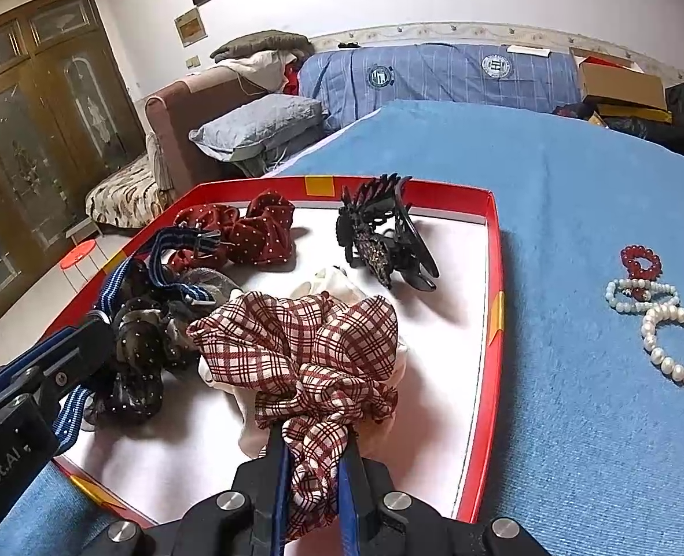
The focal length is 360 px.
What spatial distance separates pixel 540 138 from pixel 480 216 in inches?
10.86

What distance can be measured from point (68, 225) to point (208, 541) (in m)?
3.564

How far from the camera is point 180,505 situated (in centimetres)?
11.3

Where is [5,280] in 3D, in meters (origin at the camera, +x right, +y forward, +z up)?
(-2.868, 2.055, 0.142)

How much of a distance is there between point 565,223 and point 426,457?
0.220 meters

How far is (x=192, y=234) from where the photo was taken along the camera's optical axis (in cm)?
19.8

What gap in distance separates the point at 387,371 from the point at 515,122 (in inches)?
19.92

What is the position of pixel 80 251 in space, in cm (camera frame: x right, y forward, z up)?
(-160.3, 179.0, 23.8)

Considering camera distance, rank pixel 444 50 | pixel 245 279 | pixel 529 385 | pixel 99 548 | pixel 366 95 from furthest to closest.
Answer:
1. pixel 366 95
2. pixel 444 50
3. pixel 245 279
4. pixel 529 385
5. pixel 99 548

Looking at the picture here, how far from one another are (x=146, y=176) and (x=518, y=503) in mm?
2538

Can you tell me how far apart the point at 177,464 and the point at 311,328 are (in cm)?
9.1

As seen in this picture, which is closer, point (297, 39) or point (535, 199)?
point (535, 199)

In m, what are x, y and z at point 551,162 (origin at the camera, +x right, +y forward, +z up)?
(0.234, 0.334, 0.137)

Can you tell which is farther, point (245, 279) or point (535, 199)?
point (535, 199)

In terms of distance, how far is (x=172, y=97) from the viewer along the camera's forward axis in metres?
1.347

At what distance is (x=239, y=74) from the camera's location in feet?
5.227

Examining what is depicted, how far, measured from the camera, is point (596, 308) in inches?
6.78

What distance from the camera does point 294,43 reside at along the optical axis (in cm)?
174.1

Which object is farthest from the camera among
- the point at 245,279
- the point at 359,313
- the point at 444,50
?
the point at 444,50

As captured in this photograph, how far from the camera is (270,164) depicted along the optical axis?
150.6cm

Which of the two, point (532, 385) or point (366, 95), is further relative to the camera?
point (366, 95)

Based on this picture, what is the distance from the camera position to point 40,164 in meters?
2.193

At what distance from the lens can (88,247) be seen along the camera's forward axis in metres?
1.792
